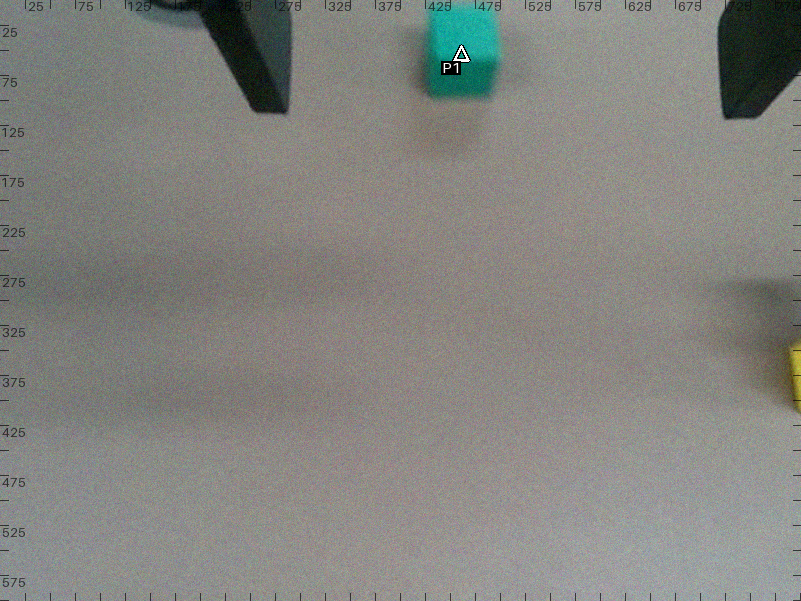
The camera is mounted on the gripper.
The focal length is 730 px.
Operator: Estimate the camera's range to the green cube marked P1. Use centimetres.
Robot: Roughly 53.2 centimeters.
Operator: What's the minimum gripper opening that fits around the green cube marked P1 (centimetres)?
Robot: Roughly 5.6 centimeters.
